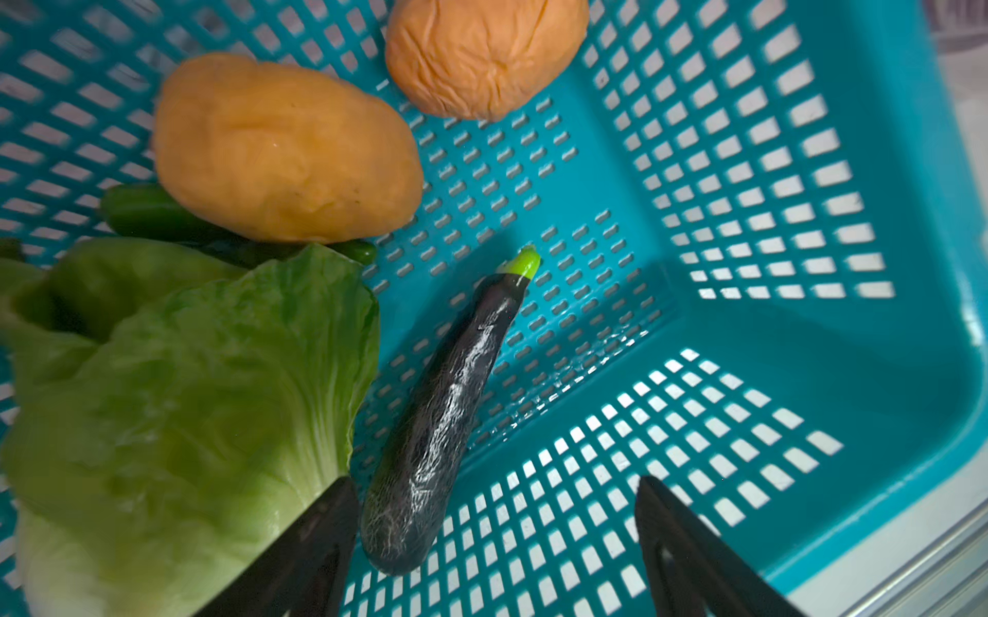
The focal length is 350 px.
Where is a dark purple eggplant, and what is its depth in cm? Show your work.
Pixel: (444, 417)
Endpoints: (411, 391), (475, 416)
Span in pixels = √((475 - 411)² + (416 - 391)²) = 69 px
Actual span ≈ 3.4 cm
Distance = focal length × actual span / span in pixels = 350 × 3.4 / 69 = 17.2 cm
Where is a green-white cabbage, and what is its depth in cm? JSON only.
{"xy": [176, 400], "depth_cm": 9.8}
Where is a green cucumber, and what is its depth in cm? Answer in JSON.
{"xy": [144, 214], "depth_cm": 13.2}
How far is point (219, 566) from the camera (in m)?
0.11
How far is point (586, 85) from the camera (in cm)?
17.3
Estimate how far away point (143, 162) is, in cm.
14.7
